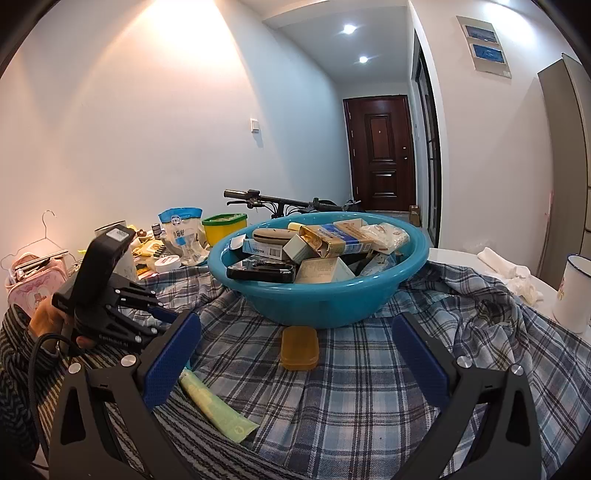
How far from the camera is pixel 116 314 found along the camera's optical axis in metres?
0.18

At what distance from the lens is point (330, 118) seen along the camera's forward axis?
2820 mm

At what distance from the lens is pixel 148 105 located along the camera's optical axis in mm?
683

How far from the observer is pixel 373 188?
3879 mm

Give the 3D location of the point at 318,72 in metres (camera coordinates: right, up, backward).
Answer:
(0.322, 2.373, -2.406)

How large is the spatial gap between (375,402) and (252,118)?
1.59 metres

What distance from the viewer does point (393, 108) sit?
10.405 ft

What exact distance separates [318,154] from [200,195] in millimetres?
1792

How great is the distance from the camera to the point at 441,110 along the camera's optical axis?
1090mm

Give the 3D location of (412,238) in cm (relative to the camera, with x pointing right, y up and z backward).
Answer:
(17.9, 1.3, -31.4)

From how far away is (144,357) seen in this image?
6.6 cm

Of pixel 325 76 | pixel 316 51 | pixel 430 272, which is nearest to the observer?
pixel 430 272

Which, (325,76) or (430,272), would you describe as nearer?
(430,272)

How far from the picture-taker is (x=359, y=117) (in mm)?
3510

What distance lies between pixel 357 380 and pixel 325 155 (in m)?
2.79

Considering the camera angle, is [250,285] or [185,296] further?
[185,296]

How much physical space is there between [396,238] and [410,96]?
12.725 ft

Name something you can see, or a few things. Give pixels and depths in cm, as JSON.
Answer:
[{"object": "amber box", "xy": [299, 347], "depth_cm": 24.0}]
